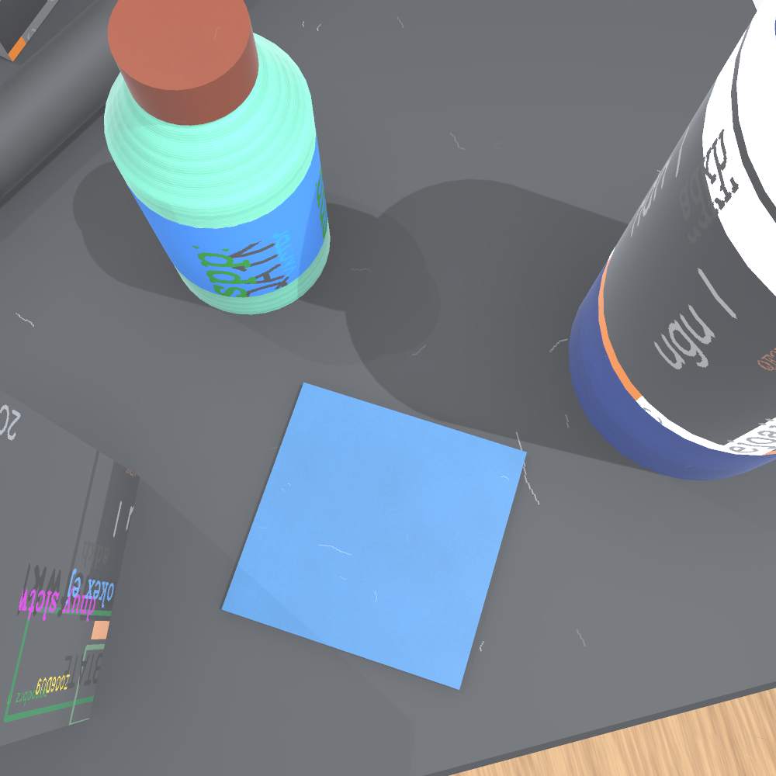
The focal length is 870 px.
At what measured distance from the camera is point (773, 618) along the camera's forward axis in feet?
0.825

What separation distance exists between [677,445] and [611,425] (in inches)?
0.99

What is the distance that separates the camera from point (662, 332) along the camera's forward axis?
0.635 feet

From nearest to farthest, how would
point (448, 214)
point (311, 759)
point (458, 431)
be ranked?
point (311, 759) → point (458, 431) → point (448, 214)

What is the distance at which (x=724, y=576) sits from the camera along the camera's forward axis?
255 mm

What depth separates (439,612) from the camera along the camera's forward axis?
0.248 meters

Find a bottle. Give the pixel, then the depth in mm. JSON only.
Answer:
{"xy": [218, 150], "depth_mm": 197}

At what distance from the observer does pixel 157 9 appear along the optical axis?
0.184m

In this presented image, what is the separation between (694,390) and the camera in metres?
0.198

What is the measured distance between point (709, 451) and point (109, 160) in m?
0.210

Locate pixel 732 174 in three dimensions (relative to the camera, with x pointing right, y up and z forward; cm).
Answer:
(5.8, 3.6, 14.6)

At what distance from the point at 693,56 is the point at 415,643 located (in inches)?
8.64

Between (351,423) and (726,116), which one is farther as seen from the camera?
(351,423)

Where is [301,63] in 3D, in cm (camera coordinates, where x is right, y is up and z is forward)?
(-3.0, 11.2, 30.1)

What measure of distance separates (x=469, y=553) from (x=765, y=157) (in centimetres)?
14.9

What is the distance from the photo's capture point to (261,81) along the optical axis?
19.7cm

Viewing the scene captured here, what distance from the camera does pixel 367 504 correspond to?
256 mm

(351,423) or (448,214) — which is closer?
(351,423)
